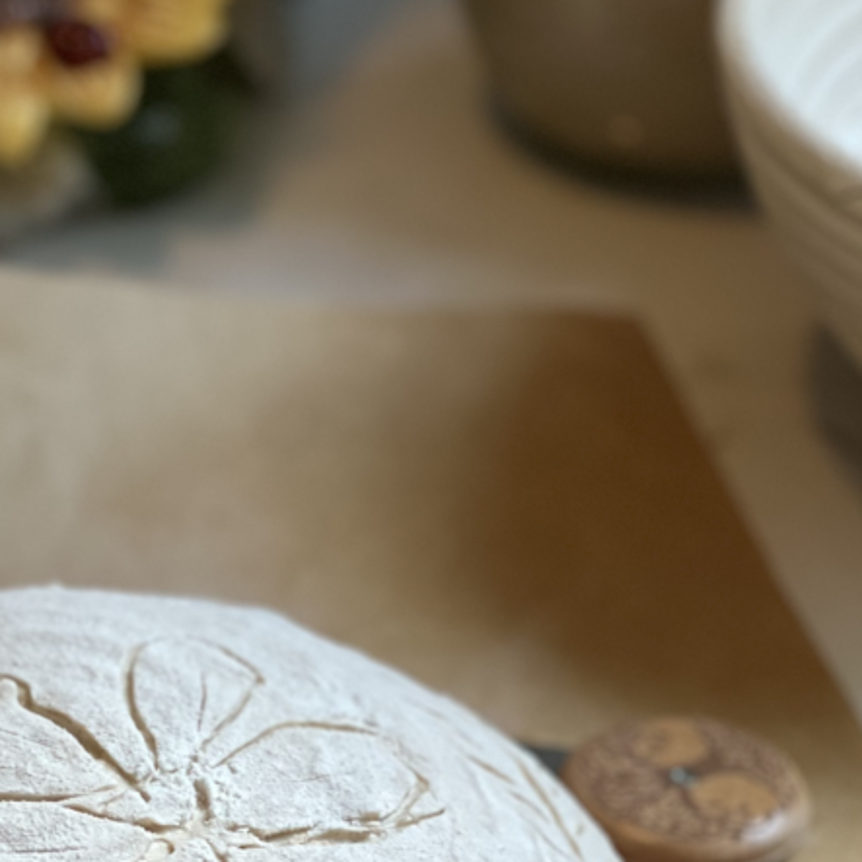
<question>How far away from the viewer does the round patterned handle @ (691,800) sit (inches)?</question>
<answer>23.3</answer>
